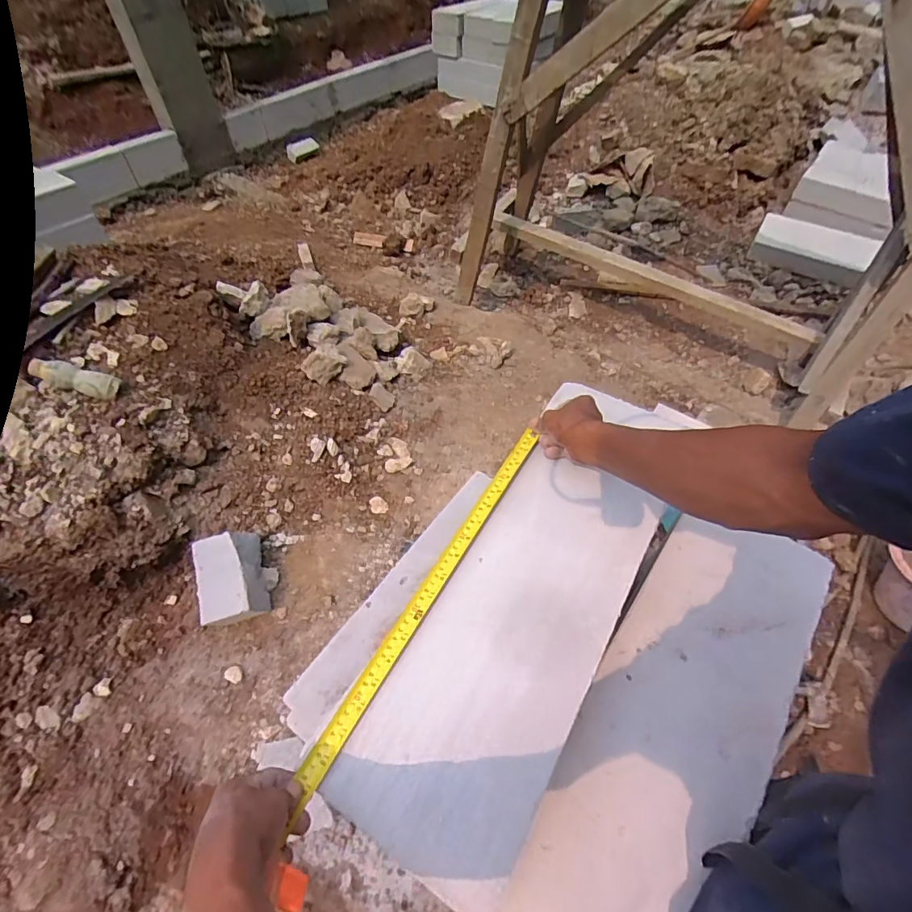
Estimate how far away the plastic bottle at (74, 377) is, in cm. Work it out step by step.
Edges: (28, 367), (119, 389)
Real span: about 21.0 cm
Span in pixels = sqrt((119 - 28)^2 + (389 - 367)^2) = 94 px
Focal length: about 480 px
Depth = focal length * real span / span in pixels = 480 * 21.0 / 94 = 107.2 cm
